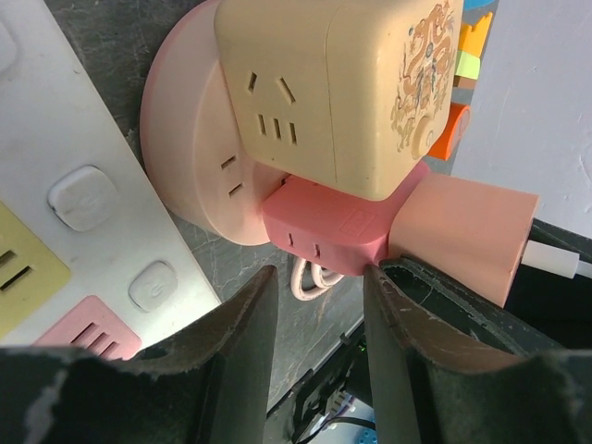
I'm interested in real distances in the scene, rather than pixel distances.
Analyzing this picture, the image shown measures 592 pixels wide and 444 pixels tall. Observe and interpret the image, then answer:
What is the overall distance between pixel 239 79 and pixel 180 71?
19mm

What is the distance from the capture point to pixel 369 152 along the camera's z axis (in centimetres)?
11.0

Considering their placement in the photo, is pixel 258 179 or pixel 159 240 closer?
pixel 159 240

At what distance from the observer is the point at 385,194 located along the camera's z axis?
12.3 centimetres

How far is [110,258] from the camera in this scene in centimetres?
11.9

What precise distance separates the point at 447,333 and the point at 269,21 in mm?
89

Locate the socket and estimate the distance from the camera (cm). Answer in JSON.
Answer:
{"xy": [193, 157], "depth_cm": 12.7}

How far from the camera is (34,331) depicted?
0.109 meters

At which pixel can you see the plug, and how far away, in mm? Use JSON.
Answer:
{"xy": [466, 227], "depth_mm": 128}

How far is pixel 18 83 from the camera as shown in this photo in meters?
0.086

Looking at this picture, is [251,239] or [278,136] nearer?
[278,136]

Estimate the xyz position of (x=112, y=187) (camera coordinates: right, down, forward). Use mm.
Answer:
(-48, -9, 109)

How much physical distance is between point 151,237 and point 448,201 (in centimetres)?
10.1

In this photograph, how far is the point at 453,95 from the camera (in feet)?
1.469

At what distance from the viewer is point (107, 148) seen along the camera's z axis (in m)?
0.106

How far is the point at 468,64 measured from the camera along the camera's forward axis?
0.337 m

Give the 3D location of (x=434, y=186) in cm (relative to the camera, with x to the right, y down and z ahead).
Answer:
(5.2, -1.3, 14.6)

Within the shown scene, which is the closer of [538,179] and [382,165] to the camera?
[382,165]

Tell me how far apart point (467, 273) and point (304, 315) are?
208 millimetres
